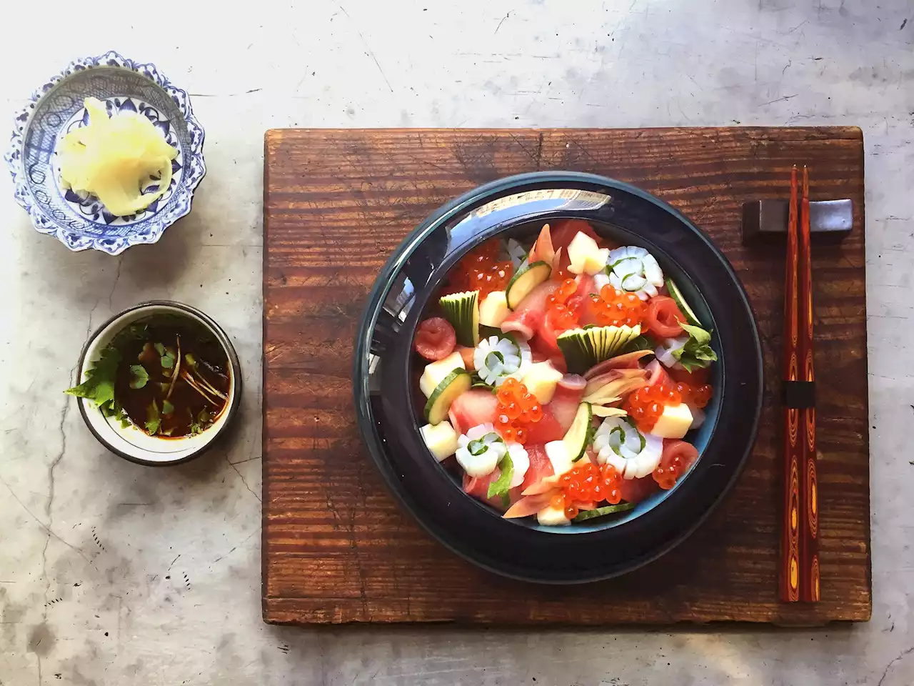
**Question:** Which of these two is further from the camera: the small sauce bowl at column 133, row 434, the cucumber slice at column 594, row 345?
**Answer:** the small sauce bowl

**Question:** Need depth of the red lacquer chopstick at column 792, row 417 from the camera.
**Answer:** 57.0 cm

**Question:** Report the depth value at the white flower-shaped garnish at column 627, row 447.
**Answer:** 51.2 cm

**Question:** The surface at column 785, row 44 vs the dark blue ceramic bowl at column 400, row 377: is the first one nearer the camera? (yes/no)
**Answer:** no

**Question:** Camera-to-surface at column 8, row 33 range?
**Answer:** 63.3 cm

